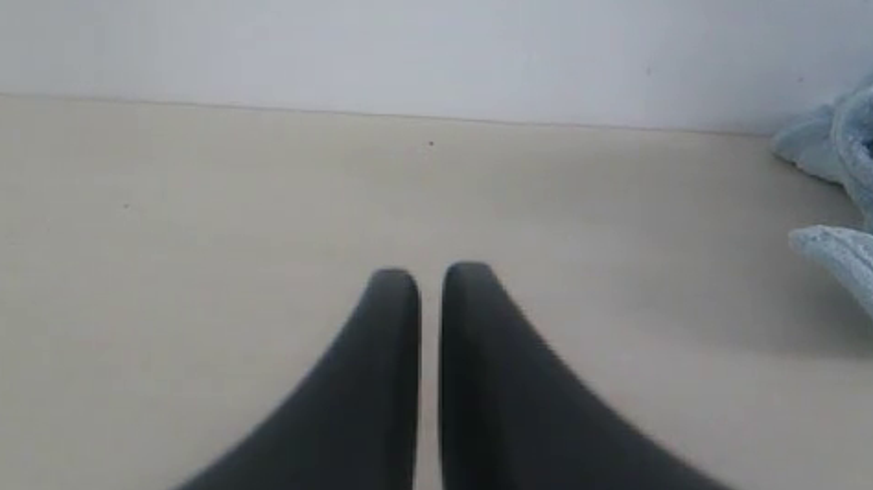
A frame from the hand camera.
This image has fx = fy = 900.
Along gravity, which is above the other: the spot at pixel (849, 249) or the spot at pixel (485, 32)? the spot at pixel (485, 32)
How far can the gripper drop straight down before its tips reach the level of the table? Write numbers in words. twenty-one centimetres
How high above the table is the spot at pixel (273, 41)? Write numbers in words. six centimetres
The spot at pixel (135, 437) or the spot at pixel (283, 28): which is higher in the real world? the spot at pixel (283, 28)
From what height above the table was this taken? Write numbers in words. twenty-nine centimetres
